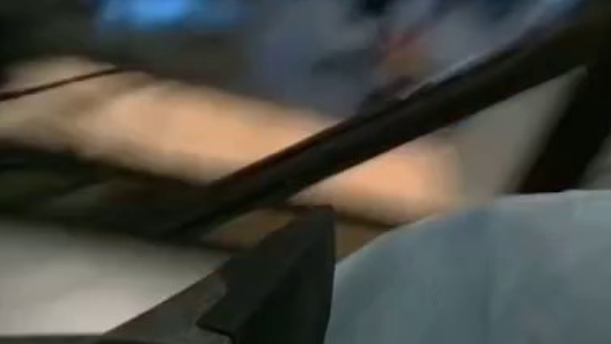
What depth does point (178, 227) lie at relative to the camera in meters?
0.38

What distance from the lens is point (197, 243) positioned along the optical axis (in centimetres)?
39.1

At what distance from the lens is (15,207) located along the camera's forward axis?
372 millimetres

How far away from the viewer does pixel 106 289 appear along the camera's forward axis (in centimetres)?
35.3

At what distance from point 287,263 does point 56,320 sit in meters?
0.29

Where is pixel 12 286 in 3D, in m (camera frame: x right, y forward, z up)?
(-0.166, 0.339, -0.065)

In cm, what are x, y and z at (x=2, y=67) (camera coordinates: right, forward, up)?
(-15.3, 29.5, 5.4)

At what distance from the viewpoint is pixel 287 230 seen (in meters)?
0.10

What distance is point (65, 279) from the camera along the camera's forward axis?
34.9 cm

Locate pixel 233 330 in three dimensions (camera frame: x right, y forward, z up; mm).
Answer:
(-8, 63, -18)

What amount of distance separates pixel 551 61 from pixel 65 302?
0.33m

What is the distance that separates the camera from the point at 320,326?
9.5 centimetres

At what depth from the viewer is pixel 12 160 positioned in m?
0.40

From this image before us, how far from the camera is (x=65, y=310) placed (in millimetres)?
334
